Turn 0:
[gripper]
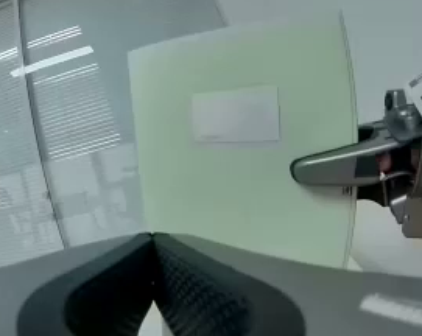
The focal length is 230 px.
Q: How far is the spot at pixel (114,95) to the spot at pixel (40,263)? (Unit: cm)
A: 108.9cm
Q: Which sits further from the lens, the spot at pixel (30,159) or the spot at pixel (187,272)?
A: the spot at pixel (30,159)
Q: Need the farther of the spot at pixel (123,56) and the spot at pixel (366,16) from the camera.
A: the spot at pixel (123,56)
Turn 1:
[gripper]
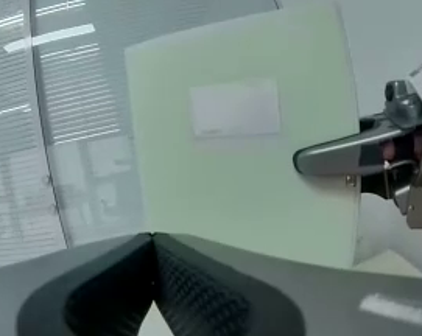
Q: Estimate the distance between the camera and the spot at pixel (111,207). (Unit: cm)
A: 80.8cm
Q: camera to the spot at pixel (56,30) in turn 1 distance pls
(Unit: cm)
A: 68.9cm
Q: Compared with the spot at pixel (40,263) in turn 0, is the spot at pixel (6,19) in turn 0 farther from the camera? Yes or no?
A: yes
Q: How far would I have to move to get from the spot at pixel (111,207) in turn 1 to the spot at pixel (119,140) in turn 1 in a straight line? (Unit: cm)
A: 24.8cm
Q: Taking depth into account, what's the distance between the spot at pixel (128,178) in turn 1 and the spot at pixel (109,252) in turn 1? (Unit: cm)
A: 77.2cm
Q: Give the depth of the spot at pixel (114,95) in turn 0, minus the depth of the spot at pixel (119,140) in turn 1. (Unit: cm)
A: 21.6cm
